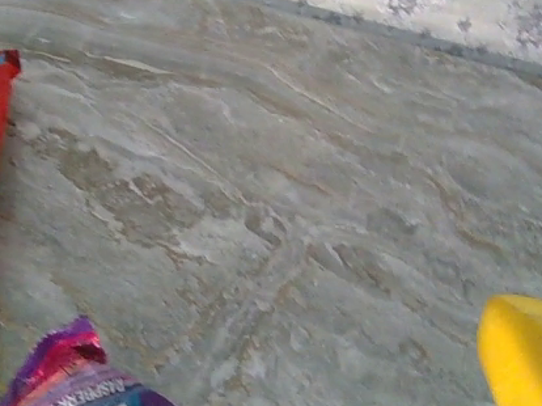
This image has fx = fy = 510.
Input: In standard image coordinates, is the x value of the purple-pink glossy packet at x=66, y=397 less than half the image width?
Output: Yes.
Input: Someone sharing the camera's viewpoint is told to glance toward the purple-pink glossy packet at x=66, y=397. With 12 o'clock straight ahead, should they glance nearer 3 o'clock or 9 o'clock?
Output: 9 o'clock.
